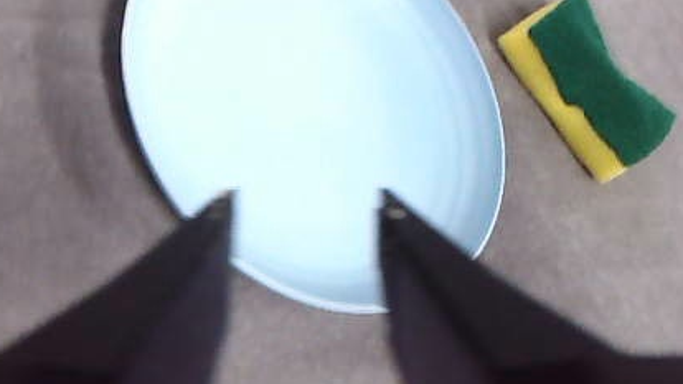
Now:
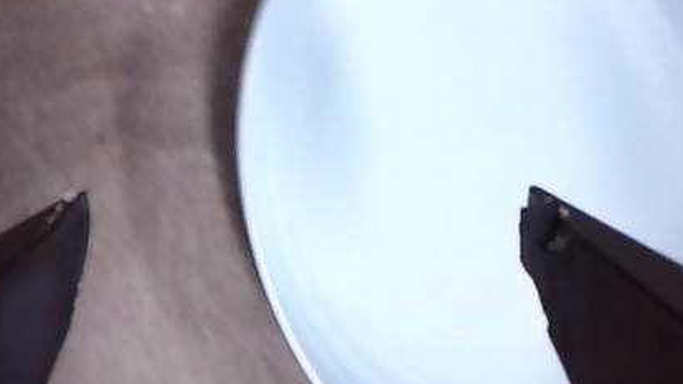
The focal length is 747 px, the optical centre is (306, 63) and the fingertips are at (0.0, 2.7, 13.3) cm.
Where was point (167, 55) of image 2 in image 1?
[72, 11]
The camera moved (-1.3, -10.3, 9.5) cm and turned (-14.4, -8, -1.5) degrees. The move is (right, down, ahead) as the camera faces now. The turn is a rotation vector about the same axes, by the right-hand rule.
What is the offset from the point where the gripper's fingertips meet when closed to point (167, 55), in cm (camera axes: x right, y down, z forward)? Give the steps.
Same point in image 1: (72, 11)
Lens distortion: small
With the camera's turn undone = (72, 11) rotated by (14.4, 8, 1.5) degrees = (178, -185)
Disparity in y = -185 - 55 = -240 px
Pixels from centre = -185 - 63 = -248 px
Depth = (focal length × move down - pixels from centre × move ahead) / disparity = (747 × (-10.3) - (-248) × 9.5) / (-240) = (-7694.1 - (-2356)) / (-240) = -5338.1 / (-240) = 22.2 cm
Right of the camera = (x - centre x) × depth / focal length = (167 - 306) × 22.2 / 747 = -4.1 cm
Down from the camera = (y - centre y) × depth / focal length = (55 - 63) × 22.2 / 747 = -0.2 cm
From the fingertips = (right, down, depth) - fingertips = (-4.1, -0.2, 22.2) - (0.0, 2.7, 13.3) = (-4.1, -2.9, 8.9) cm
Between the fingers? no
